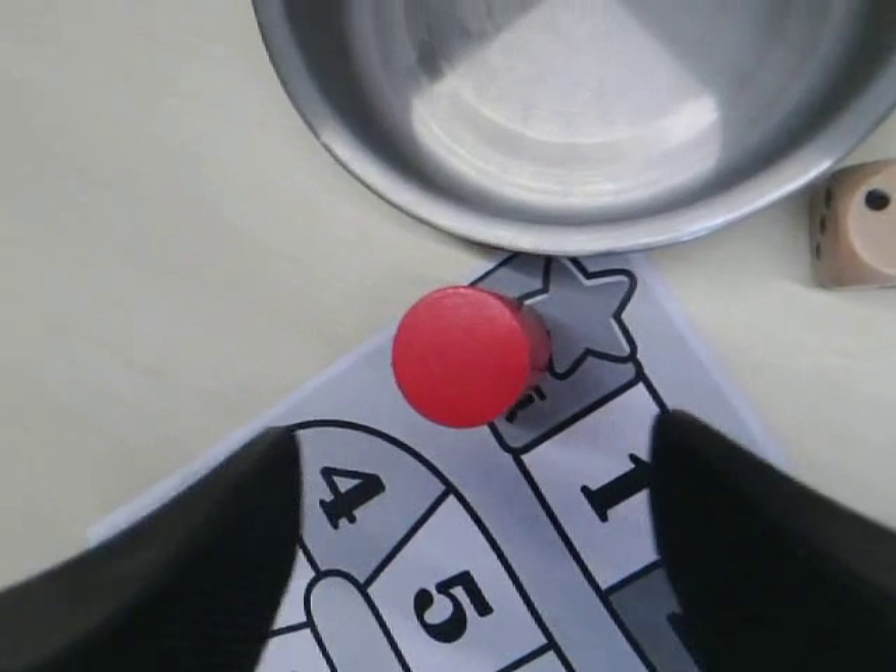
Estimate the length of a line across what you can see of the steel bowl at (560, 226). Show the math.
Actual size ≈ 13.4 cm
Edges: (310, 127), (875, 127)
Size in pixels = 875 - 310 = 565 px
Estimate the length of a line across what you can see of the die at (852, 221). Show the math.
Actual size ≈ 3.0 cm
Edges: (852, 165), (852, 287)
Size in pixels = 287 - 165 = 122 px
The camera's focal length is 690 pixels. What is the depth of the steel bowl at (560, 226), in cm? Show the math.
Distance from the camera = focal length * actual size / size in pixels = 690 * 13.4 / 565 = 16.4 cm
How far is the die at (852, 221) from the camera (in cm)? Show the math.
Distance from the camera = focal length * actual size / size in pixels = 690 * 3.0 / 122 = 17.0 cm
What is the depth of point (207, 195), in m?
0.240
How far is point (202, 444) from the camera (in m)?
0.238
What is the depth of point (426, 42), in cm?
22.0
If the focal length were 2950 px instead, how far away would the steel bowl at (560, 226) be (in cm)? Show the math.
Distance from the camera = focal length * actual size / size in pixels = 2950 * 13.4 / 565 = 70.0 cm
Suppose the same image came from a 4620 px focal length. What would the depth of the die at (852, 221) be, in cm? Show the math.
Distance from the camera = focal length * actual size / size in pixels = 4620 * 3.0 / 122 = 113.6 cm
